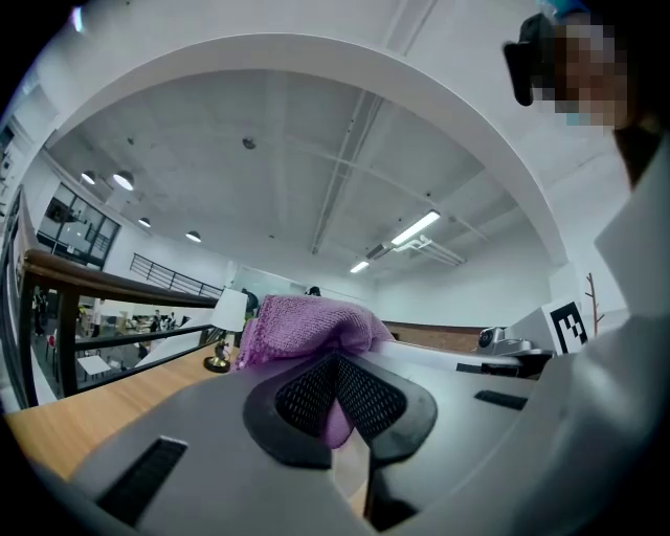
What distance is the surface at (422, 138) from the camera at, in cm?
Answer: 164.3 centimeters
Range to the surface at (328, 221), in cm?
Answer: 387.6 centimeters
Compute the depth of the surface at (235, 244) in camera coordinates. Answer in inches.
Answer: 222.4 inches
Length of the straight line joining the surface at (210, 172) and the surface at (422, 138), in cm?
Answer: 463.7 centimeters
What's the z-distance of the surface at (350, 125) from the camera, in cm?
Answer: 164.7 centimeters
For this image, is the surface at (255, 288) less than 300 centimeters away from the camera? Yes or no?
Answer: no
